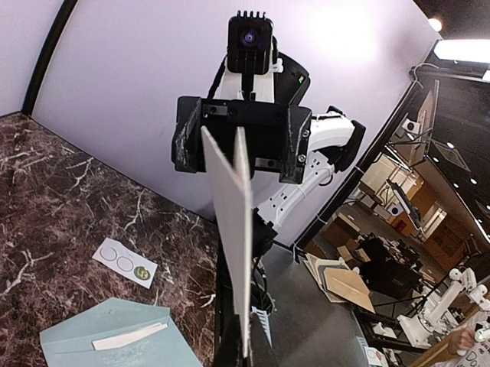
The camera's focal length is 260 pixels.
> gripper to the envelope located at (66, 342) move?? left right up down fwd back
No need to be exact.
222 mm left, 196 mm down and 77 mm forward
> Determine how far the end effector tips are from the small yellow-green round sticker located at (142, 273). No need to be exact.
405 mm
